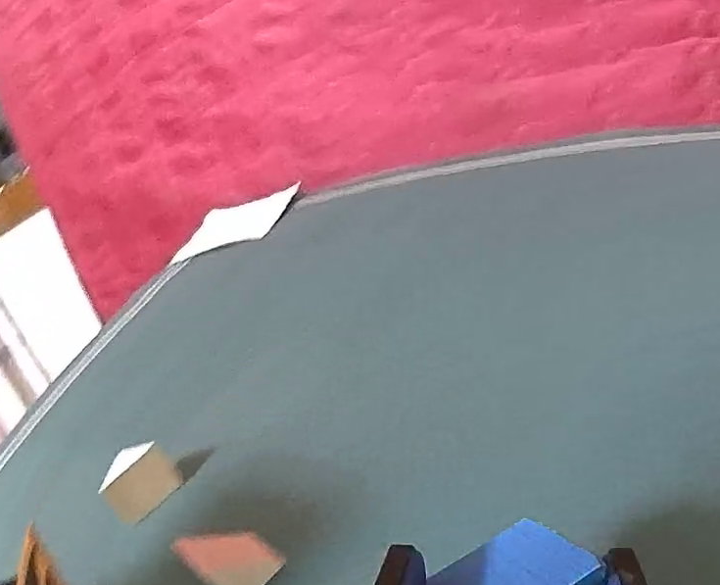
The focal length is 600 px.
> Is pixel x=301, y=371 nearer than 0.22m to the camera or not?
no
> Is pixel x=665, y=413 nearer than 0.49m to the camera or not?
yes
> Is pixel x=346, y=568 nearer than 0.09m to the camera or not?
no
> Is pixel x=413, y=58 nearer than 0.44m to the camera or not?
no
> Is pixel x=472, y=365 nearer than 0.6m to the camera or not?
yes
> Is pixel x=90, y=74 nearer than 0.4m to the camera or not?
no
